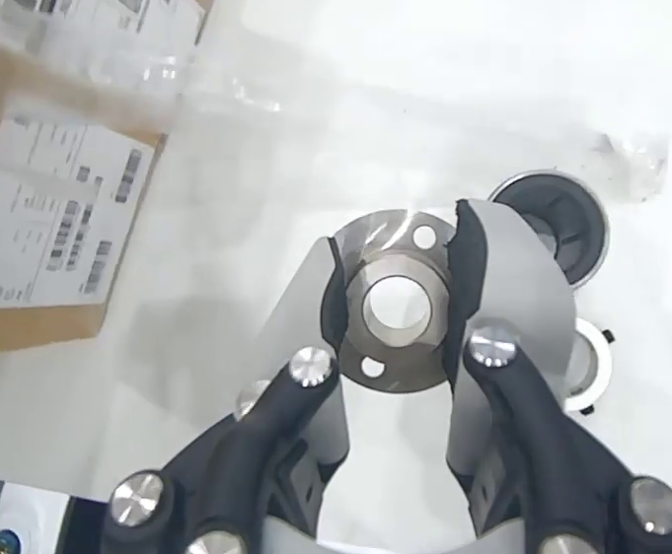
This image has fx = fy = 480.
Estimate depth: point <337, 515>. Tell me briefly. 0.273 metres or so.
How far is it from point <438, 74> over to point <377, 43>? Tell me briefly. It's about 0.042 metres.
If I'm looking through this camera, how far away is point <377, 43>? Tell me briefly. The camera is 0.268 metres from point <377, 43>.
If you measured from the camera, would point <581, 459> or point <328, 59> be closer? Tell me briefly. Pretty sure it's point <581, 459>.
distance from camera to point <438, 74>? Tell me briefly. Approximately 0.258 metres.
what depth is point <267, 546> at
Tell me briefly. It's about 0.065 metres away.
